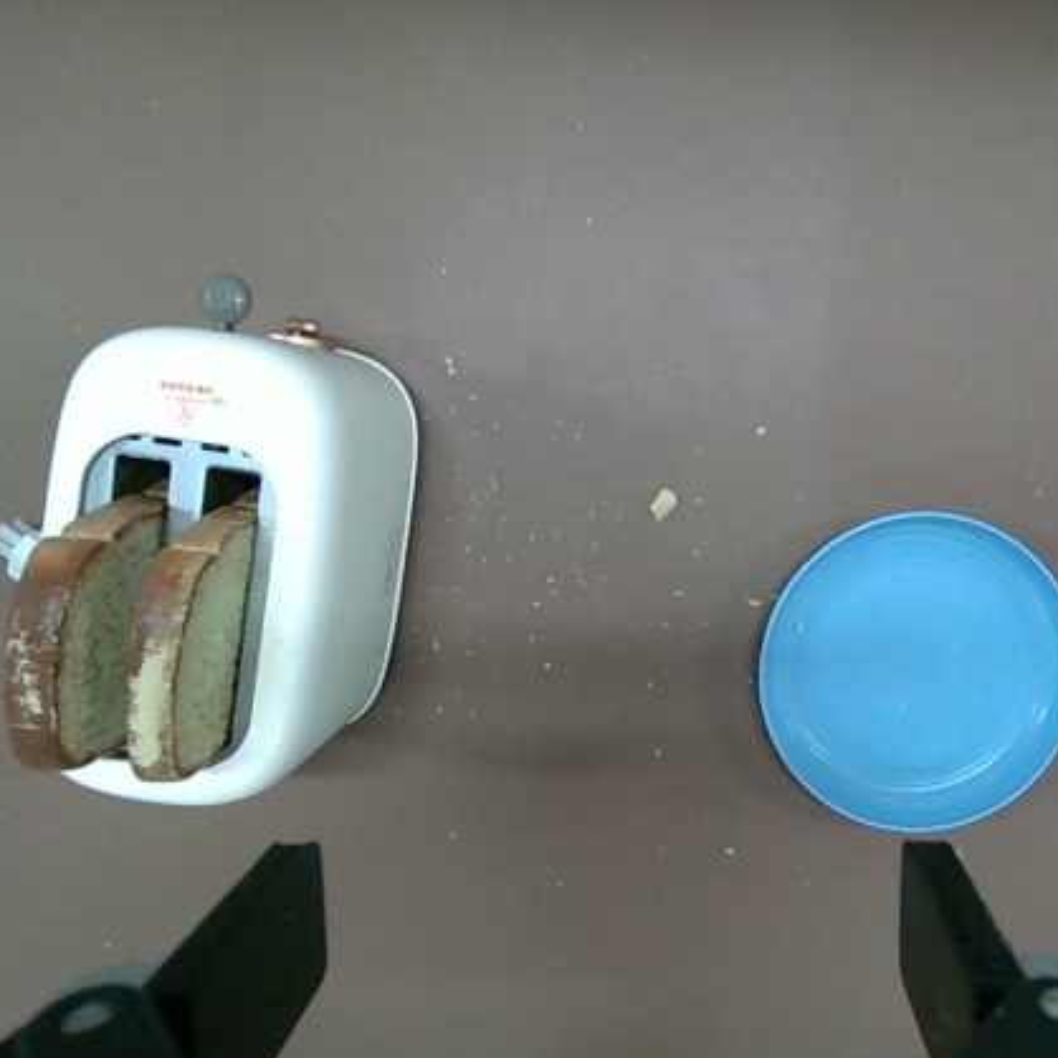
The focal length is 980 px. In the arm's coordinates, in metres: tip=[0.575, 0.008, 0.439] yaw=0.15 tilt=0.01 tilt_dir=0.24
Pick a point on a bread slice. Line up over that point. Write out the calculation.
Bread slice: at (79, 583)
Where the gripper would land: (655, 528)
Gap right in the picture ≈ -0.225 m
Gap up in the picture ≈ 0.012 m (as if seen from straight overhead; perspective puts the point's pixel below the landing spot)
Picture right, in the arm's axes = (cos(yaw), sin(yaw)) = (cos(0.15), sin(0.15)) = (0.989, 0.149)
Picture up, in the arm's axes = (-sin(yaw), cos(yaw)) = (-0.149, 0.989)
Move = gap right × picture right + gap up × picture up = -0.225 × (0.989, 0.149) + 0.012 × (-0.149, 0.989) = (-0.224, -0.022) m
Goal = tip + move = (0.575, 0.008) + (-0.224, -0.022) = (0.351, -0.014) m
Length of the move = √((-0.224)² + (-0.022)²) = 0.225 m
Already lined up (within 0.02 m)? 0.225 ≥ 0.02, so no
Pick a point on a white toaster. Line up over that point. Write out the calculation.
White toaster: at (289, 416)
Where the gripper would land: (655, 528)
Gap right in the picture ≈ -0.162 m
Gap up in the picture ≈ 0.075 m
Picture right, in the arm's axes = (cos(yaw), sin(yaw)) = (cos(0.15), sin(0.15)) = (0.989, 0.149)
Picture up, in the arm's axes = (-sin(yaw), cos(yaw)) = (-0.149, 0.989)
Move = gap right × picture right + gap up × picture up = -0.162 × (0.989, 0.149) + 0.075 × (-0.149, 0.989) = (-0.171, 0.050) m
Goal = tip + move = (0.575, 0.008) + (-0.171, 0.050) = (0.404, 0.058) m
Length of the move = √((-0.171)² + 0.050²) = 0.178 m
Already lined up (within 0.02 m)? 0.178 ≥ 0.02, so no
